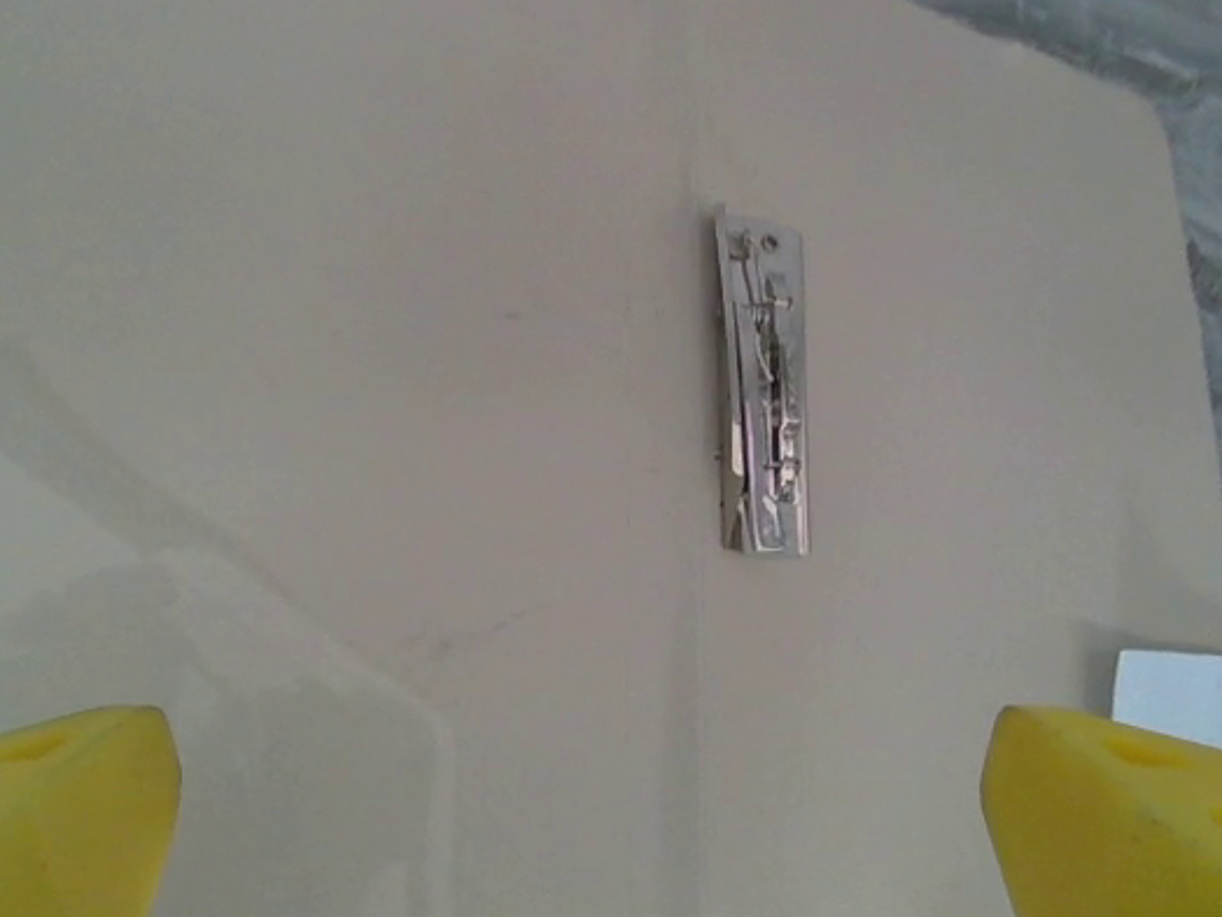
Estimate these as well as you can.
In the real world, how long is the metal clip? 0.101m
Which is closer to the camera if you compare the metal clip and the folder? the folder
